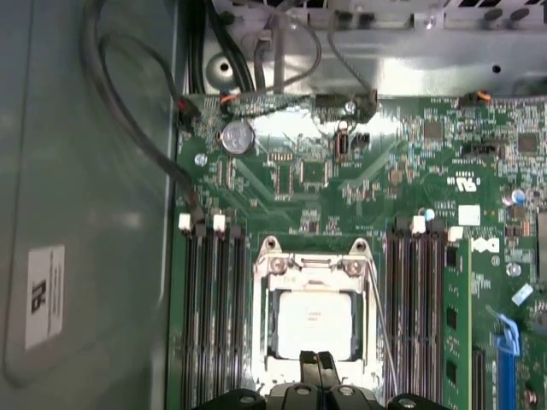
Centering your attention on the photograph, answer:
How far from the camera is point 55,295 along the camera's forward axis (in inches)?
4.45

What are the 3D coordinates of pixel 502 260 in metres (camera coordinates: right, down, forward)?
(0.144, 0.032, 0.212)

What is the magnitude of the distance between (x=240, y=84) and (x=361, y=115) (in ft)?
0.265

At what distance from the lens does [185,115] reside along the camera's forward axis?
0.205 metres

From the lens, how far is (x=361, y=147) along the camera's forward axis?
21.3 centimetres

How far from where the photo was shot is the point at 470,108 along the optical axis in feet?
0.703

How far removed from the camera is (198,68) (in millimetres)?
223

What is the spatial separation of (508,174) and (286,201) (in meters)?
0.142

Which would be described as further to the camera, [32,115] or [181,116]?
[181,116]

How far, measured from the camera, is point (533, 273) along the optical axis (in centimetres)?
20.9

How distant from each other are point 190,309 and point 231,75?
0.154 m

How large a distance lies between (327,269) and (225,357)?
83 millimetres

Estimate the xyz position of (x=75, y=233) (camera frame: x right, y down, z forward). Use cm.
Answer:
(-7.3, 0.9, 12.3)

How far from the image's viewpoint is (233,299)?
8.11 inches

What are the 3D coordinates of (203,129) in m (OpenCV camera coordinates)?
(-0.044, -0.050, 0.210)

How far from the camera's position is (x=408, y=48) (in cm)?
21.8

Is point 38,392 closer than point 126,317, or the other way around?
point 38,392

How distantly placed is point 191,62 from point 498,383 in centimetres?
27.8

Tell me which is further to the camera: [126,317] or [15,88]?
[126,317]

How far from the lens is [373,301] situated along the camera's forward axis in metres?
0.207

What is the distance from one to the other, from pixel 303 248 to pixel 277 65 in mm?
121
